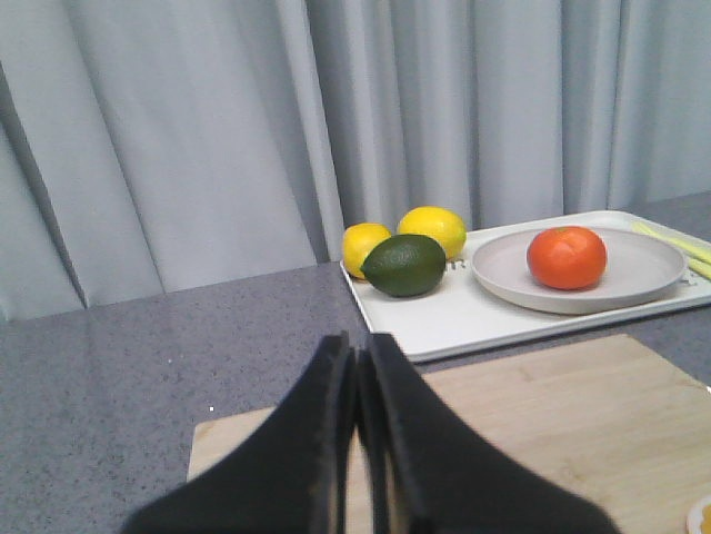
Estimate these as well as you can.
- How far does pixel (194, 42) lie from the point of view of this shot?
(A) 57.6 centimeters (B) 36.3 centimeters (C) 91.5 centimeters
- A
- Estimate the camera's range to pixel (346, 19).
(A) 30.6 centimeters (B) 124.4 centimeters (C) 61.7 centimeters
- C
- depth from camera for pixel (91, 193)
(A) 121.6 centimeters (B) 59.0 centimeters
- B
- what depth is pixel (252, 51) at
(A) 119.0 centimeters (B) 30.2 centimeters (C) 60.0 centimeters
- C
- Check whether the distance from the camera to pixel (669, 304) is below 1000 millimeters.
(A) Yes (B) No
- A
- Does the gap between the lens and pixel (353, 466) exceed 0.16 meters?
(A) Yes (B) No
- A
